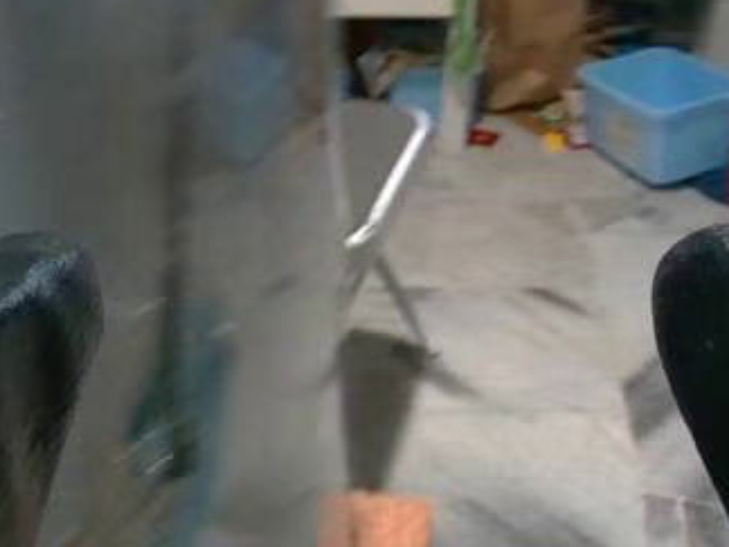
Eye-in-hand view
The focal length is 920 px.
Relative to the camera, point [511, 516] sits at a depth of 44in.
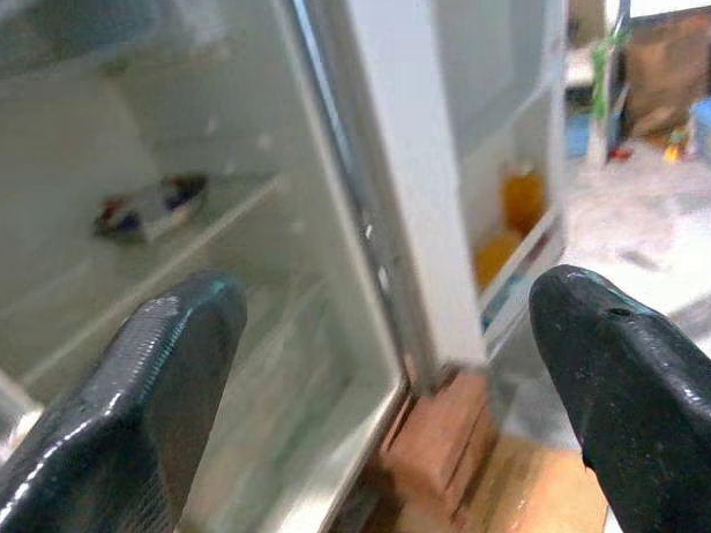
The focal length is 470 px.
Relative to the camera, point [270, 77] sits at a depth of 21in.
